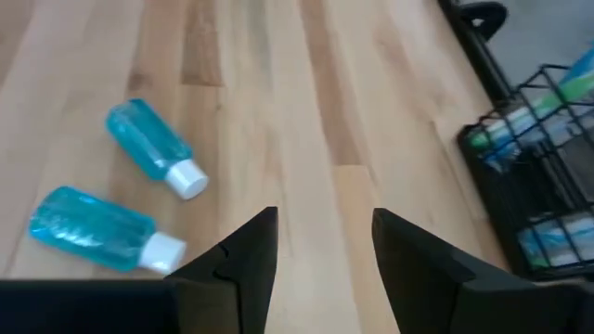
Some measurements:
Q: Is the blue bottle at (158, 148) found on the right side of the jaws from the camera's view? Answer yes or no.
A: no
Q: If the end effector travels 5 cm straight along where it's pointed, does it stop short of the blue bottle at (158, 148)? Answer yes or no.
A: yes
